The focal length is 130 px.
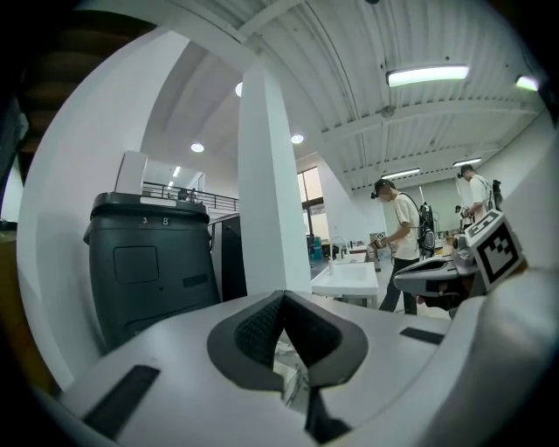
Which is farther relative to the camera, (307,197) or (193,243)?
(307,197)

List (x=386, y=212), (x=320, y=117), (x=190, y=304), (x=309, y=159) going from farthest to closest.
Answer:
(x=309, y=159), (x=386, y=212), (x=320, y=117), (x=190, y=304)

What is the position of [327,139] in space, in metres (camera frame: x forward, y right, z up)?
(1.956, 0.785, 1.459)

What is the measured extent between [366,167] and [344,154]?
3.487 ft

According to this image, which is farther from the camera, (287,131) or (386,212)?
(386,212)

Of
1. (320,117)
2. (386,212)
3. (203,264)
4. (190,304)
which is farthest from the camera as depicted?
(386,212)

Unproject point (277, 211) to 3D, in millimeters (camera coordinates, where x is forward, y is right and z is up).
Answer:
(486, -14, 48)

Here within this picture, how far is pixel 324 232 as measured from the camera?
5314mm

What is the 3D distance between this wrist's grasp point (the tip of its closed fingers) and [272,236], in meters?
0.392

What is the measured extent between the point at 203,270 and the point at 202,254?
0.237 ft

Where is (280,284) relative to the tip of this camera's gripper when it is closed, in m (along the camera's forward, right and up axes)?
(0.355, -0.009, -0.169)

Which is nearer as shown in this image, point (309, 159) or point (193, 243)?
point (193, 243)

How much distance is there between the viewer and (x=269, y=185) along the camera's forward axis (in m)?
0.517

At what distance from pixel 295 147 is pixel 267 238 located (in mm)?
5186

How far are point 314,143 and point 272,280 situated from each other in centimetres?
219.9

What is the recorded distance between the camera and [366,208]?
14.400 ft

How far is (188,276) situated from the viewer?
459mm

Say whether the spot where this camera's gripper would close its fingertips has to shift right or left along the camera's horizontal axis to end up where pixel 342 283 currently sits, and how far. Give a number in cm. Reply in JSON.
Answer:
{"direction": "right", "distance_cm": 42.5}

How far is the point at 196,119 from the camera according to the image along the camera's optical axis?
2.819 metres

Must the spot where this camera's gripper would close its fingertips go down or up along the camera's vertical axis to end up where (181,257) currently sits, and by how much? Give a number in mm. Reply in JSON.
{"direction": "down", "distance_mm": 79}

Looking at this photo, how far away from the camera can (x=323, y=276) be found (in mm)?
1076

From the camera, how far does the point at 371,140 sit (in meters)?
2.109

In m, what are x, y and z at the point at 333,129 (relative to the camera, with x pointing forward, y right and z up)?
(1.860, 0.879, 1.605)

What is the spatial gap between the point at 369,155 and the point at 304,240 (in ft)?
10.952

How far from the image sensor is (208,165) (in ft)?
15.954

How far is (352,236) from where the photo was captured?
15.001ft

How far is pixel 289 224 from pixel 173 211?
0.465 m
